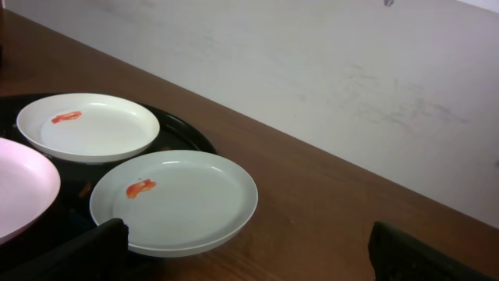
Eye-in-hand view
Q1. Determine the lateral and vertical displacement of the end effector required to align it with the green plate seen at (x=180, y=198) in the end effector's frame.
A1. 0.089 m left, then 0.138 m down

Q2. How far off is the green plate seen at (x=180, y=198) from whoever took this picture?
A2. Roughly 0.333 m

